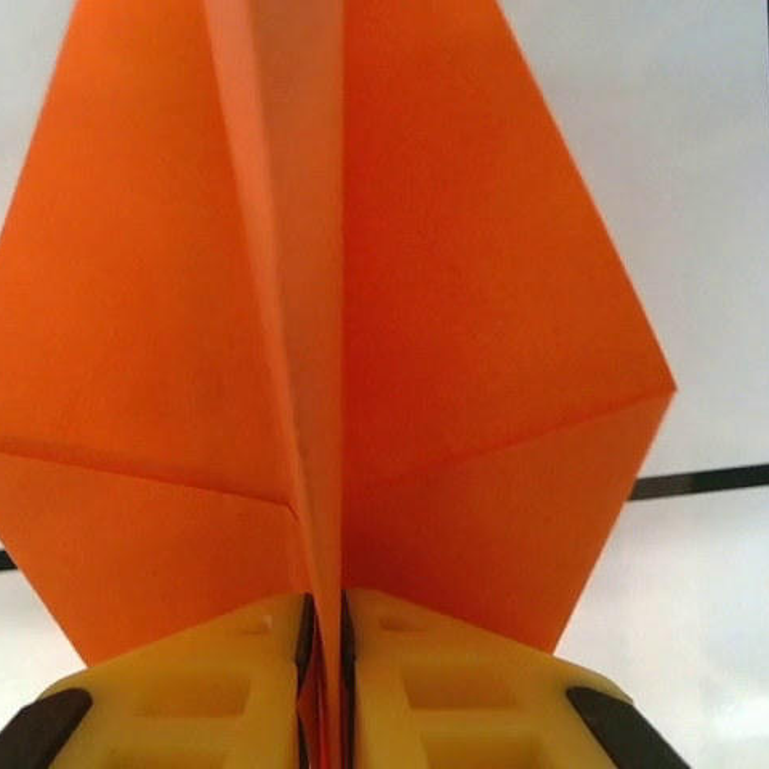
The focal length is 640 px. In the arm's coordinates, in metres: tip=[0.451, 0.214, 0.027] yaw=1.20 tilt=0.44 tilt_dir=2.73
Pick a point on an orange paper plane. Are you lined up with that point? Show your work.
Orange paper plane: pixel (297, 321)
Going straight down, the gripper lands at: (325, 624)
Offset right in the picture: about -0.003 m
Offset up in the picture: about 0.045 m
Picture right, in the arm's axes = (cos(yaw), sin(yaw)) = (cos(1.20), sin(1.20)) = (0.362, 0.932)
Picture up, in the arm's axes = (-sin(yaw), cos(yaw)) = (-0.932, 0.362)
Move = offset right * picture right + offset up * picture up = -0.003 * (0.362, 0.932) + 0.045 * (-0.932, 0.362) = (-0.043, 0.013) m
Target = tip + move = (0.451, 0.214) + (-0.043, 0.013) = (0.408, 0.227) m
Distance to move = sqrt((-0.043)^2 + 0.013^2) = 0.045 m
Lined up (within 0.02 m)? 0.045 >= 0.02, so no
